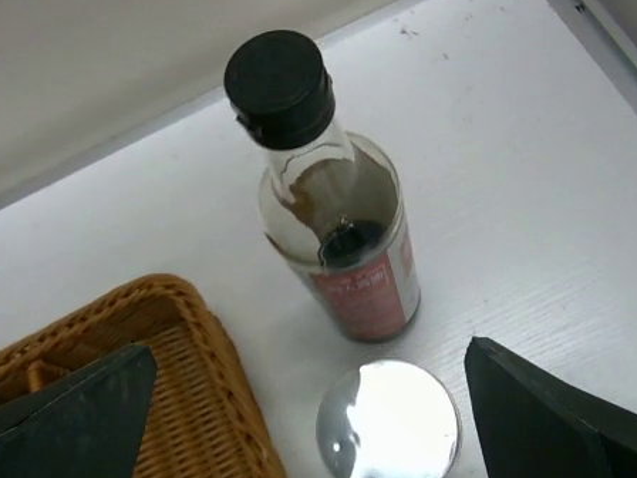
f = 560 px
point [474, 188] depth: 0.414 m
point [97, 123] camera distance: 0.514 m
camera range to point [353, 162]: 0.218 m
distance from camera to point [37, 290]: 0.460 m
